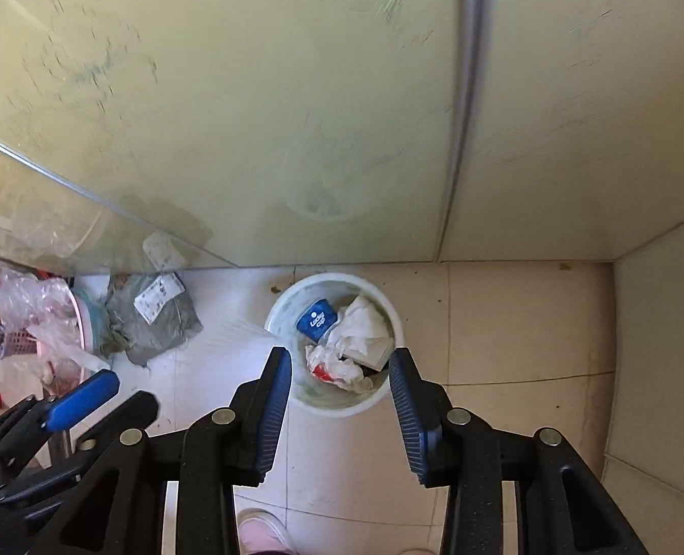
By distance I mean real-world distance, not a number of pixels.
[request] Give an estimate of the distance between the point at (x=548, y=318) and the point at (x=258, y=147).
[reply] 49.8 cm
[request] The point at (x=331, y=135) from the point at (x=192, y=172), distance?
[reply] 10.6 cm
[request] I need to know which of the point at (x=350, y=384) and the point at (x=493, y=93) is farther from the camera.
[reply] the point at (x=350, y=384)
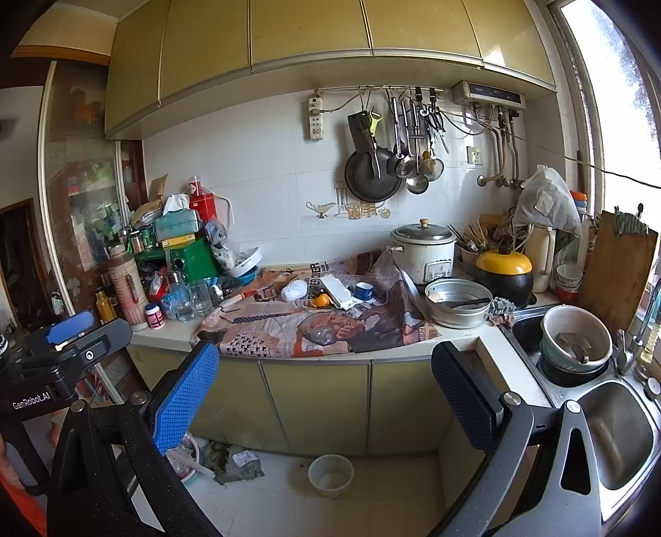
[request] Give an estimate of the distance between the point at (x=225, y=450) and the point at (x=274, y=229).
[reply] 110.1 cm
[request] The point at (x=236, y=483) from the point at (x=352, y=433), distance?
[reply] 62.9 cm
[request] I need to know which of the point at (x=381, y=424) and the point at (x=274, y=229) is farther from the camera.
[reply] the point at (x=274, y=229)
